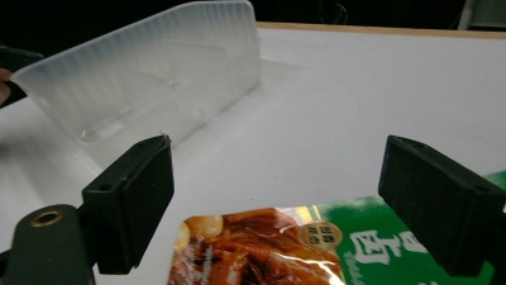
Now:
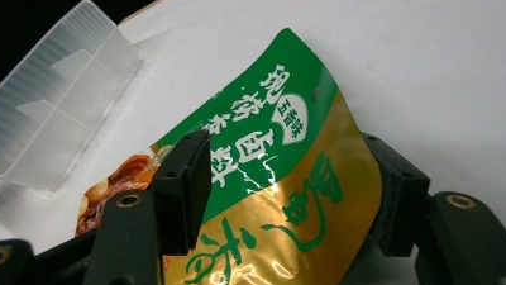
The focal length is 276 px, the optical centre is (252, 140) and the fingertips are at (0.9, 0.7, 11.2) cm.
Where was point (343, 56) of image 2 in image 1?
out of view
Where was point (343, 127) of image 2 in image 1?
out of view
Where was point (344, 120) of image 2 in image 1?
out of view
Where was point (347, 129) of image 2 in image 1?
out of view
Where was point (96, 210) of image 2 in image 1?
[205, 258]
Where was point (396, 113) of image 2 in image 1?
out of view
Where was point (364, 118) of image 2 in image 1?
out of view
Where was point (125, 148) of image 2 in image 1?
[243, 184]
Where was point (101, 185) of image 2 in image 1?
[212, 222]
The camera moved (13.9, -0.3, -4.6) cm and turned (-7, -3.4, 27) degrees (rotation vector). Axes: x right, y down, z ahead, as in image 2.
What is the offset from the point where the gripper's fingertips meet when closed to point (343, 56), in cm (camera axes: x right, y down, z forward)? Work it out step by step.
Match in image 1: out of view, so can't triangulate
Depth ≈ 17.6 cm
Right of the camera = (x - centre x) × depth / focal length = (343 - 252) × 17.6 / 276 = 5.8 cm
Down from the camera = (y - centre y) × depth / focal length = (56 - 140) × 17.6 / 276 = -5.4 cm
Offset = (right, down, depth) - fingertips = (5.8, -5.4, 17.6) - (0.9, 0.7, 11.2) = (4.9, -6.1, 6.4) cm
Is that point where the fingertips would close? no
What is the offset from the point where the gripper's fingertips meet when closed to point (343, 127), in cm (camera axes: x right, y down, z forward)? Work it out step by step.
Match in image 1: out of view, so can't triangulate
Depth ≈ 9.7 cm
Right of the camera = (x - centre x) × depth / focal length = (343 - 252) × 9.7 / 276 = 3.2 cm
Down from the camera = (y - centre y) × depth / focal length = (127 - 140) × 9.7 / 276 = -0.5 cm
Offset = (right, down, depth) - fingertips = (3.2, -0.5, 9.7) - (0.9, 0.7, 11.2) = (2.3, -1.2, -1.5) cm
Is that point where the fingertips would close? maybe
